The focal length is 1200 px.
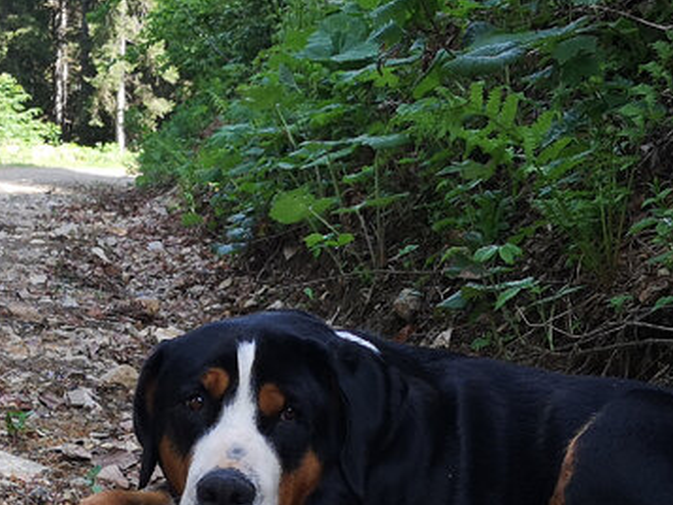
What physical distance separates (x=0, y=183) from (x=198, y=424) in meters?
15.4

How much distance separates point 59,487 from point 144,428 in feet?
2.39

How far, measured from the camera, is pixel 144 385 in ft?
11.3

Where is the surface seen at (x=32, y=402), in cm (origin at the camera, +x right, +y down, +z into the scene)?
(-128, 63, 494)

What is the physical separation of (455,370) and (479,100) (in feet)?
5.28

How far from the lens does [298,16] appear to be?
366 inches

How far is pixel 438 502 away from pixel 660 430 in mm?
640

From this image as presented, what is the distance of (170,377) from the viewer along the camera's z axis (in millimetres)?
3350

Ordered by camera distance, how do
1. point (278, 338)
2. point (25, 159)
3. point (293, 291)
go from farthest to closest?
1. point (25, 159)
2. point (293, 291)
3. point (278, 338)

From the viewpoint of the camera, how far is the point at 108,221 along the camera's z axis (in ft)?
37.5

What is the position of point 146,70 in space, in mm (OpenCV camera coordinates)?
(-7011, -6652, 43825)

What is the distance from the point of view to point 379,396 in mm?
3521

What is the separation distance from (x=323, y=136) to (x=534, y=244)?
2293 millimetres

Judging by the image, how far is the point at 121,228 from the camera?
10.7 metres

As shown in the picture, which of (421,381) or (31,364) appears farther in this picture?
(31,364)

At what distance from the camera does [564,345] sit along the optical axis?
16.0 ft

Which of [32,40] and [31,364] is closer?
[31,364]

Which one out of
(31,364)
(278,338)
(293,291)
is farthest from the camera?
(293,291)

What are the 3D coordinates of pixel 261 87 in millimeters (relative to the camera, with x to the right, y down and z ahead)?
(-464, -973, 7205)

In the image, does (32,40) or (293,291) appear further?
(32,40)

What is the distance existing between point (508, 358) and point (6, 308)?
2.84 m

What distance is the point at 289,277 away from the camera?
271 inches

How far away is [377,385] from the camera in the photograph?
3527 millimetres
